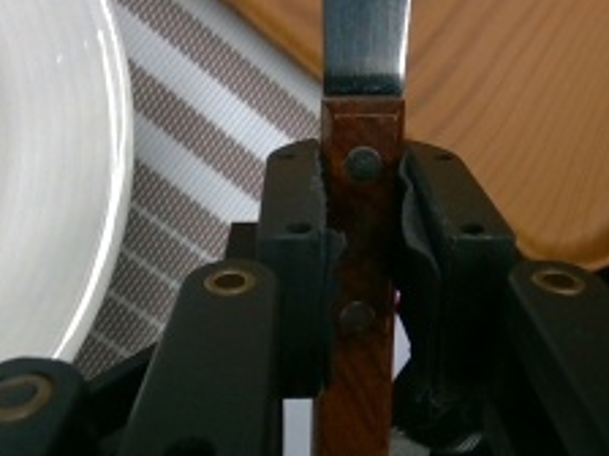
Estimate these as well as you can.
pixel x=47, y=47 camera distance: 0.145 m.
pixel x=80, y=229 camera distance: 0.148 m.
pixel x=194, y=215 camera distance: 0.183 m.
